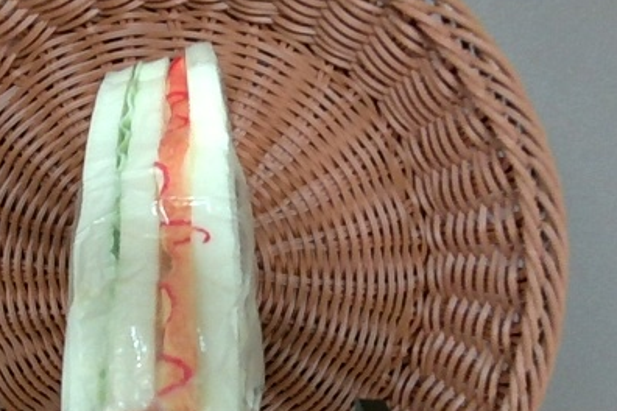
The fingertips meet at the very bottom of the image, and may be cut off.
> Sighting down the gripper, is the basket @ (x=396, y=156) within 5 cm of that line?
A: No
B: Yes
A: No
> What is the distance between the camera and the basket?
A: 39.5 cm
B: 26.2 cm
C: 17.3 cm
D: 11.5 cm
B: 26.2 cm
